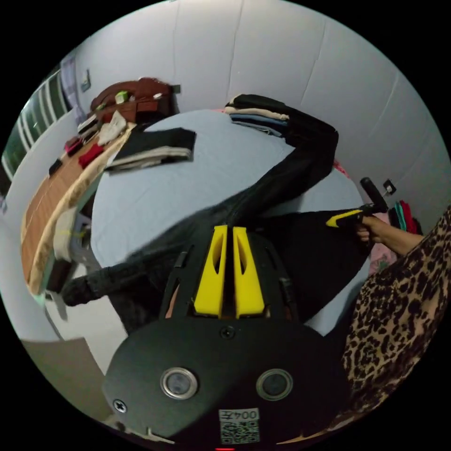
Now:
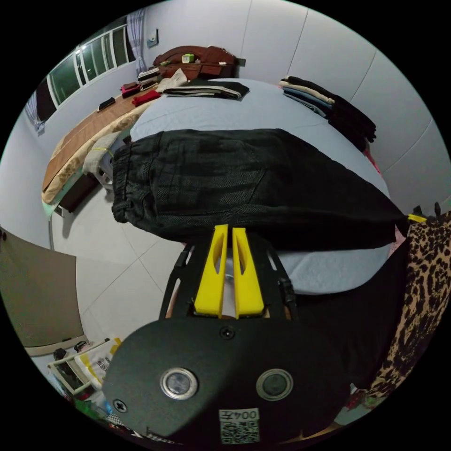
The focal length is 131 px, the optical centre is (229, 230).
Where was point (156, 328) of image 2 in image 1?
on the gripper
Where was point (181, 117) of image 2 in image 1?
[121, 213]
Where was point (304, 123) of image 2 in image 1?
[266, 161]
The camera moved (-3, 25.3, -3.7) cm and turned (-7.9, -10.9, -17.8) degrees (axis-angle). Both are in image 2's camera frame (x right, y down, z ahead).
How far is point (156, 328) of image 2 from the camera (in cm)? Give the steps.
Same point in image 1: it moves with the camera, so can't triangulate
Depth ≈ 4.4 cm
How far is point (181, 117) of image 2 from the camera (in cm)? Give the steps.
Same point in image 1: (121, 213)
Lens distortion: too large to triangulate
Depth ≈ 36.9 cm
